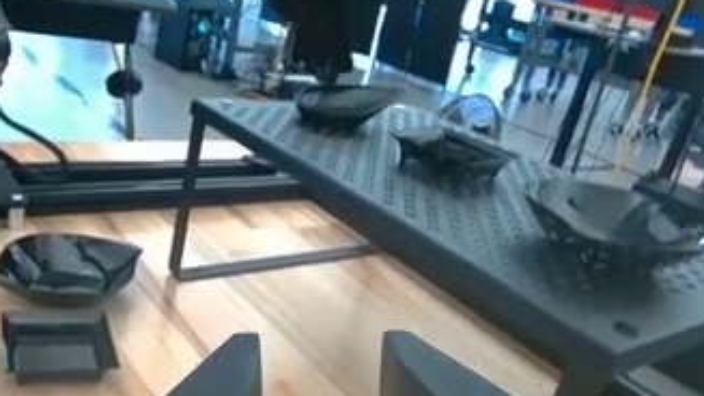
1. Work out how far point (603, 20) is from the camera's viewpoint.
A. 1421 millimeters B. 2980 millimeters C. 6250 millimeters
B. 2980 millimeters
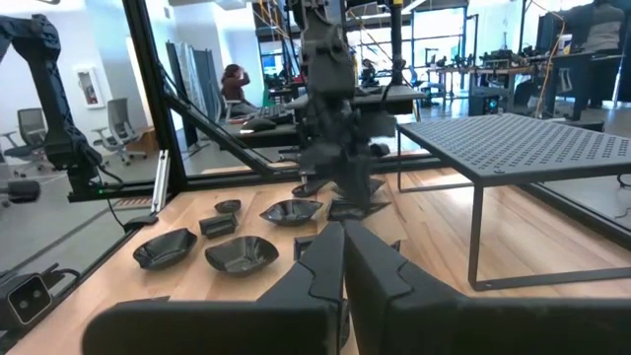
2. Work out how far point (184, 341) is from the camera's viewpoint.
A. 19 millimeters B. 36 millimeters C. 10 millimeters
B. 36 millimeters
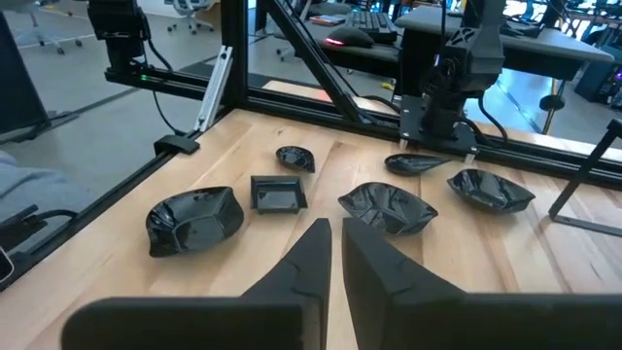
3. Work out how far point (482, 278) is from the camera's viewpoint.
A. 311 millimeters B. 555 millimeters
A. 311 millimeters
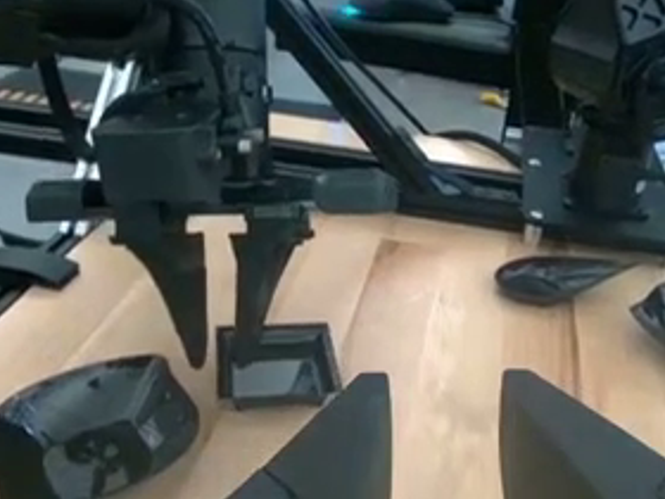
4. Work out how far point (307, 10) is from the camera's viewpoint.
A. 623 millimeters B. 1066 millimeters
A. 623 millimeters
